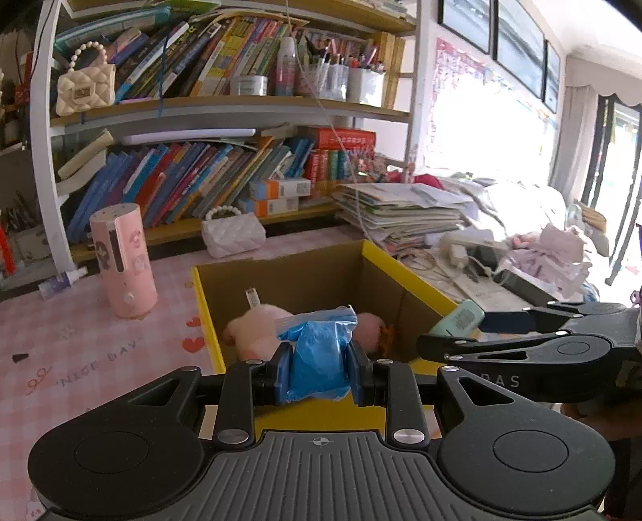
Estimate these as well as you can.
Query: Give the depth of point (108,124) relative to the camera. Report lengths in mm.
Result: Close to 478 millimetres.
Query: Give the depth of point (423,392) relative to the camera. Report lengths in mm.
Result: Close to 89 millimetres.
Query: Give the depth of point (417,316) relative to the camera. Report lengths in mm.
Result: Close to 344 millimetres.
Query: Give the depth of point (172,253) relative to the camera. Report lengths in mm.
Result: Close to 618 millimetres.
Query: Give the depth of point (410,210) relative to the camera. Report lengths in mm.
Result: Close to 648 millimetres.
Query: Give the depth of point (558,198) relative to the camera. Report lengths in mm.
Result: Close to 2311 millimetres.
